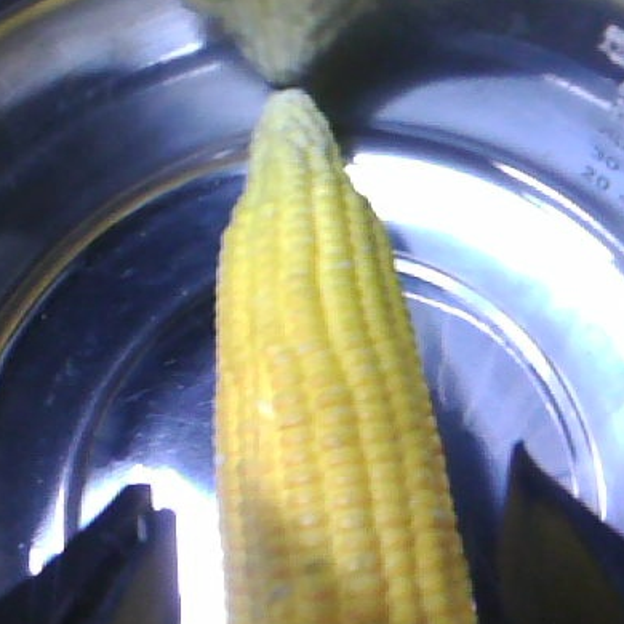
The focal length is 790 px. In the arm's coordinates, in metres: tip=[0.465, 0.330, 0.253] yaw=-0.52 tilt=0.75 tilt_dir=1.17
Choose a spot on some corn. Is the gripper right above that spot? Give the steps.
Corn: at (351, 607)
Spot straight below the gripper: (340, 533)
Offset right in the image ≈ 0.003 m
Offset up in the image ≈ -0.011 m
Image right, in the arm's axes = (cos(yaw), sin(yaw)) = (cos(-0.52), sin(-0.52)) = (0.868, -0.497)
Image up, in the arm's axes = (-sin(yaw), cos(yaw)) = (0.497, 0.868)
Move = offset right × image right + offset up × image up = 0.003 × (0.868, -0.497) + (-0.011) × (0.497, 0.868) = (-0.003, -0.011) m
New position = tip + move = (0.465, 0.330) + (-0.003, -0.011) = (0.462, 0.319) m
Length of the move = √((-0.003)² + (-0.011)²) = 0.011 m
Lined up (within 0.02 m)? 0.011 < 0.02, so yes
